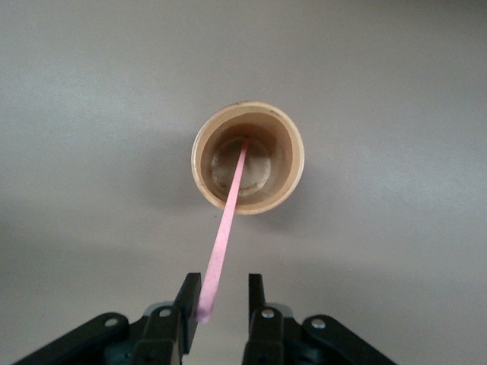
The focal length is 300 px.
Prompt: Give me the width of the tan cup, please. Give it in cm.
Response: 8.0 cm

